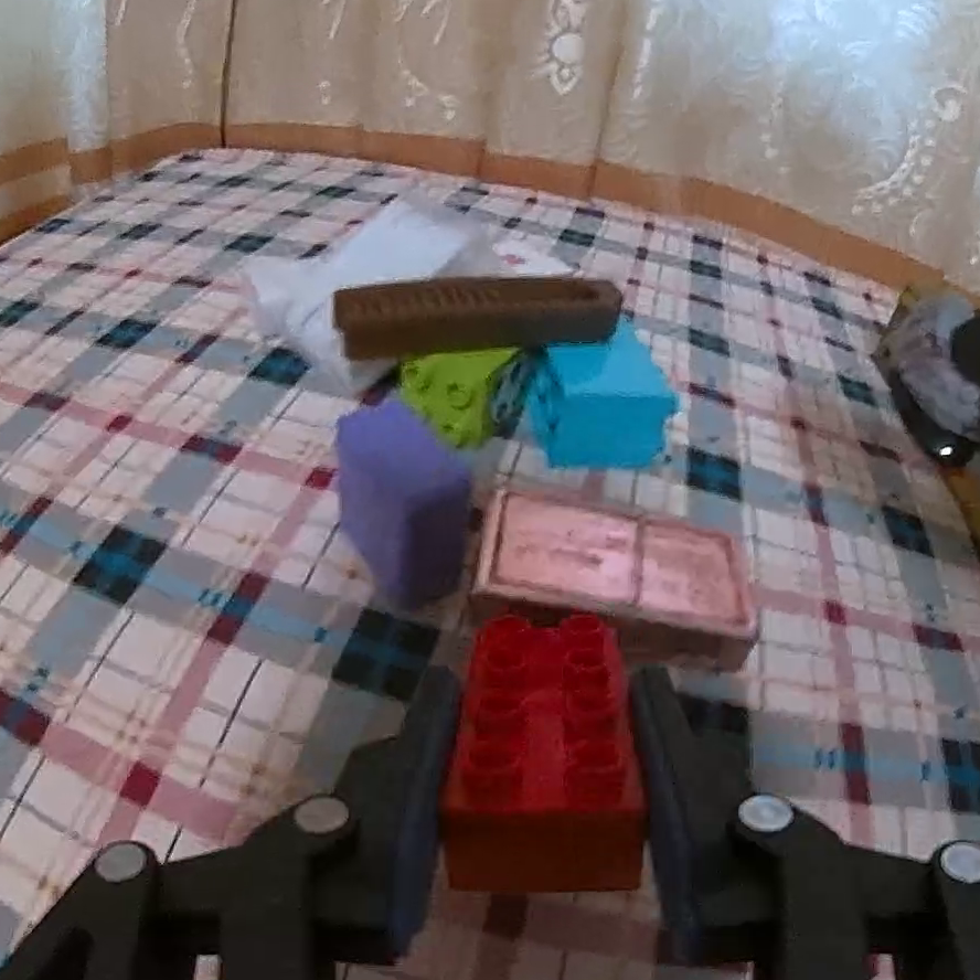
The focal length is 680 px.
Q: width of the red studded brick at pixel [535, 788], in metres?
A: 0.026 m
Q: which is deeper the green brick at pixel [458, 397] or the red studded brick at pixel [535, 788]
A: the green brick
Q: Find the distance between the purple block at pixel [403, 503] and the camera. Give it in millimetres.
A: 151 mm
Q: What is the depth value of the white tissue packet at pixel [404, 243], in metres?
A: 0.234 m
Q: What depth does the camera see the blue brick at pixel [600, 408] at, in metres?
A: 0.213 m
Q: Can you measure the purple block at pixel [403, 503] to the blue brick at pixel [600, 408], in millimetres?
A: 86 mm
